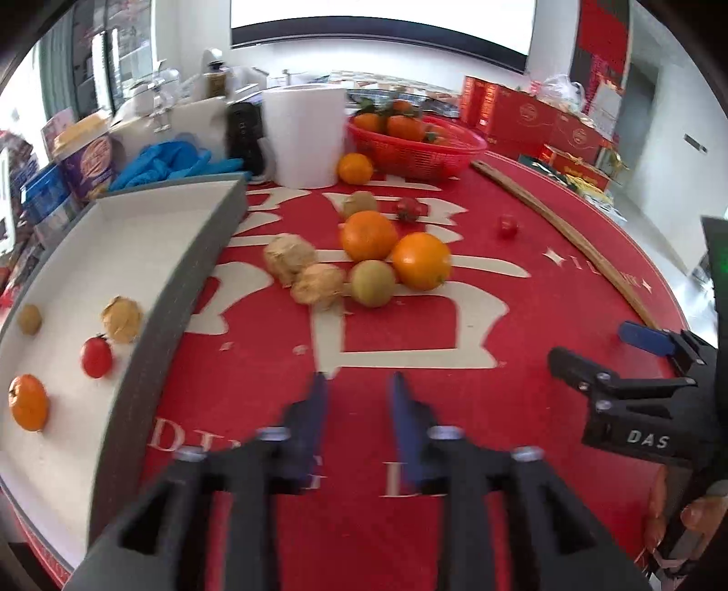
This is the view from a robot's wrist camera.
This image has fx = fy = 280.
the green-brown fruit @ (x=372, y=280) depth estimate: 15cm
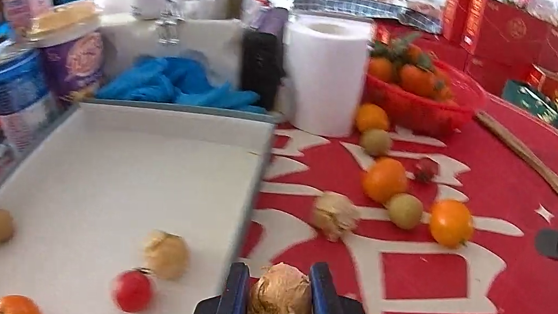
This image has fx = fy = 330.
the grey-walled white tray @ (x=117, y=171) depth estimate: 26cm
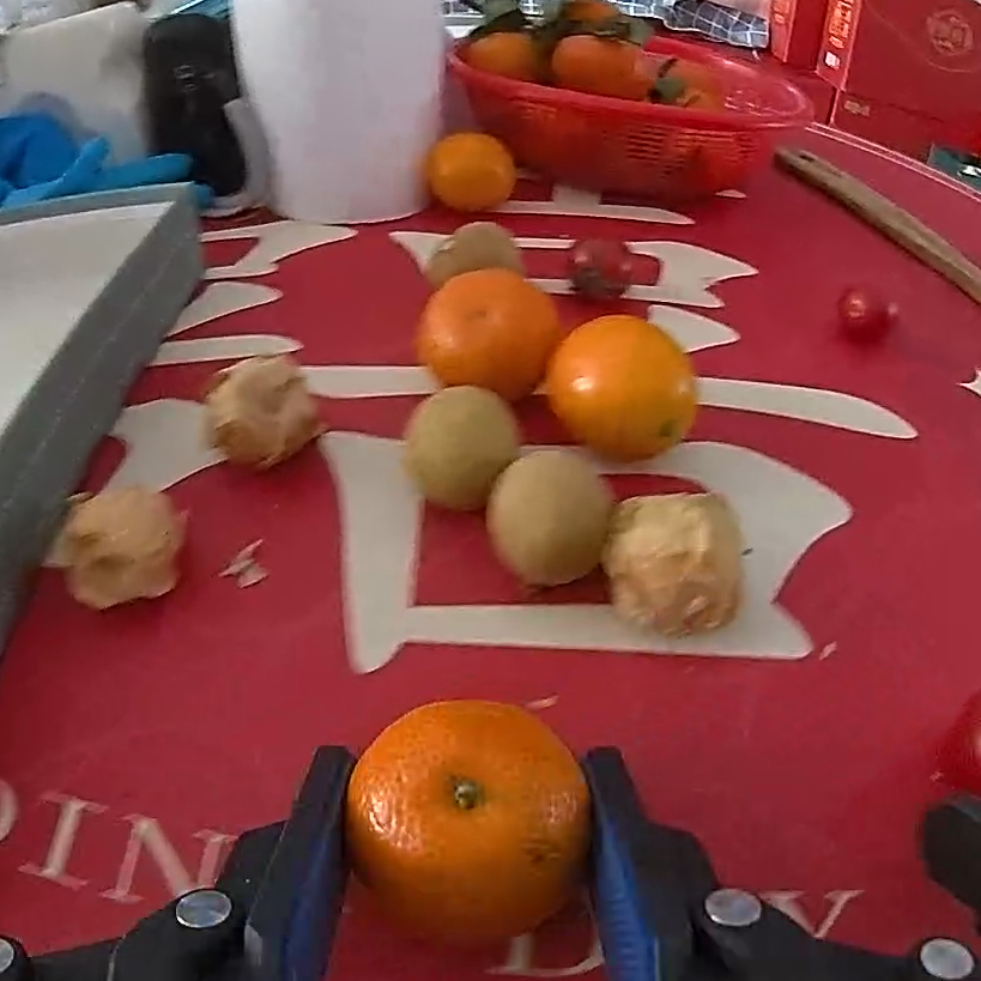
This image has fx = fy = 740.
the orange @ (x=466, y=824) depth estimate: 9cm
